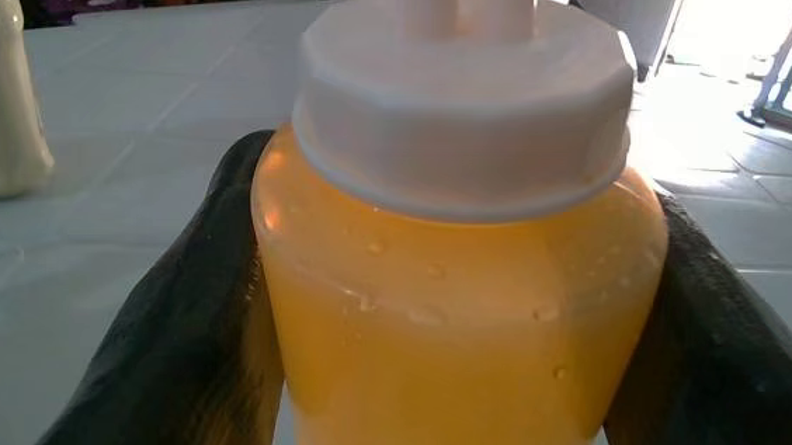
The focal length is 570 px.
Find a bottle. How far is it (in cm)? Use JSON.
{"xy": [403, 263], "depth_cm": 5.7}
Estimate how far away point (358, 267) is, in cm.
5.8
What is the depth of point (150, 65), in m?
0.482
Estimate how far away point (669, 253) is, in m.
0.065
